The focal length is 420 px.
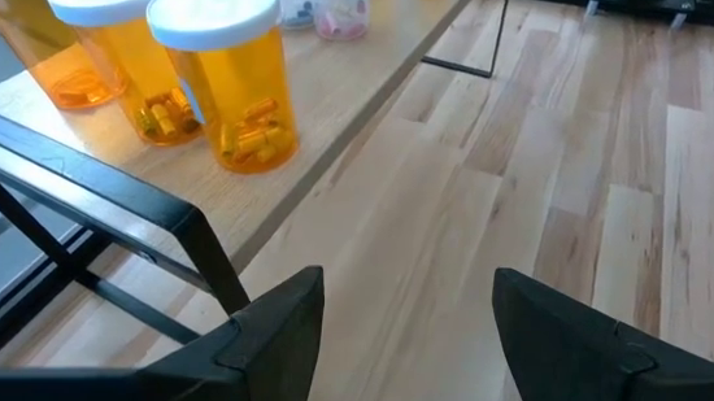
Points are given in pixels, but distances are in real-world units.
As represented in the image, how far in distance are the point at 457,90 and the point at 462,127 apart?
0.067 metres

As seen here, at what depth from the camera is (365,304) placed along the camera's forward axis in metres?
0.301

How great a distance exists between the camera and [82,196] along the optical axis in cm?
17.8

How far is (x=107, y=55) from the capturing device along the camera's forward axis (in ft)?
0.549

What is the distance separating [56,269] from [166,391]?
356 mm

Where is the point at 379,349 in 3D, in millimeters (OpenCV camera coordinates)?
(15, 100, 278)

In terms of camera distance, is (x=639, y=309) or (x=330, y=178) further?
(x=330, y=178)

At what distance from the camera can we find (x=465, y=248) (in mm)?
327

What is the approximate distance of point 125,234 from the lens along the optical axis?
0.167 m

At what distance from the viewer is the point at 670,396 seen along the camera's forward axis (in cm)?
5.0

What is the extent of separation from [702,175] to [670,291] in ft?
0.464

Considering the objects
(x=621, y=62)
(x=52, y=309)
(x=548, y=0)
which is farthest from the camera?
(x=548, y=0)

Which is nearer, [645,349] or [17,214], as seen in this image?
[645,349]

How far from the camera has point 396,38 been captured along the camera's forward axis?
259mm

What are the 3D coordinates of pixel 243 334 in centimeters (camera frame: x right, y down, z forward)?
(-1.8, 2.2, 6.8)

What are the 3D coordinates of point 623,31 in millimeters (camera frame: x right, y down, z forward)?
(348, -220, 535)

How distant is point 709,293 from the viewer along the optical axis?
0.285m

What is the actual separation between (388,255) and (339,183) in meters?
0.090

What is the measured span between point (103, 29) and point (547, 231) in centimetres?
31.3

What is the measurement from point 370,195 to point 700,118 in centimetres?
35.0

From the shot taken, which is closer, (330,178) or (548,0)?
(330,178)

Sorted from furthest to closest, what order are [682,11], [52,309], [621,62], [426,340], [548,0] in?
[548,0] > [682,11] > [621,62] > [52,309] > [426,340]

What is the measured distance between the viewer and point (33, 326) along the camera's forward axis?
1.006 feet
